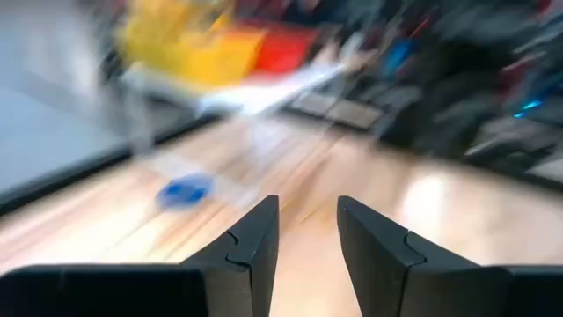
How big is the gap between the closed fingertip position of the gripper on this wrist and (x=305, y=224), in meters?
0.266

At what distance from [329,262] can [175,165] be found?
27.8 centimetres

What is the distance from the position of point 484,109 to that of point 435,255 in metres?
0.249

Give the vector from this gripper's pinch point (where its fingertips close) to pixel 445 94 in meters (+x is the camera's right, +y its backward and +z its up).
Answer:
(0.143, -0.159, 0.082)

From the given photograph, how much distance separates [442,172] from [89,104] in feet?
9.843

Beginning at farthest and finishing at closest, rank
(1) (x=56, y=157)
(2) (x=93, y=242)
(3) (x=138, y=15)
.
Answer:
(1) (x=56, y=157) > (3) (x=138, y=15) > (2) (x=93, y=242)

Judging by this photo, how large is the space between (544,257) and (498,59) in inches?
11.13

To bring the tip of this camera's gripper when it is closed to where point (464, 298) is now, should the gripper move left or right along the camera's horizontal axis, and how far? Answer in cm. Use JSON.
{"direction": "right", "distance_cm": 1.7}

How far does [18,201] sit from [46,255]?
98 mm

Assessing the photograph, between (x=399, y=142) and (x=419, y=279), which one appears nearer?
(x=419, y=279)

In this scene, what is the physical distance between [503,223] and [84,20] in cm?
538.0

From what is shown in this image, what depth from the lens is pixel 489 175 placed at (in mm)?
537

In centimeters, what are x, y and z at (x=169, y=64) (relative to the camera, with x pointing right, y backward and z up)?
(-13.7, -33.9, 11.5)

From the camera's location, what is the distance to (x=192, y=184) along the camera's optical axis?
0.410m

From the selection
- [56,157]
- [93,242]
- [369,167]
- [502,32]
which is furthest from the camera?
[56,157]

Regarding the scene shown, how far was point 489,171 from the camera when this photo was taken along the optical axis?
1.757ft

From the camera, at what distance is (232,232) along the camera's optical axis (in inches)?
2.95

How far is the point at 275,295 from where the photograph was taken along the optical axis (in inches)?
10.77

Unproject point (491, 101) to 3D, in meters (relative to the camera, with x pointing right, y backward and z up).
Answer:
(0.187, -0.254, 0.053)

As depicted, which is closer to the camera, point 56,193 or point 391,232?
point 391,232

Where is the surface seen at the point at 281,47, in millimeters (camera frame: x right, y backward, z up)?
(-4, -401, 159)

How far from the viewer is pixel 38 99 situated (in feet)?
8.434

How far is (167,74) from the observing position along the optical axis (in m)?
0.350

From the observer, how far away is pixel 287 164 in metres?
0.494

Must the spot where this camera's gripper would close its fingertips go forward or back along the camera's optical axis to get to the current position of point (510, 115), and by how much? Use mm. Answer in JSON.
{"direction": "forward", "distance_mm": 143}

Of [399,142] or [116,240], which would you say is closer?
[116,240]

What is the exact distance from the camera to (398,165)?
54.4cm
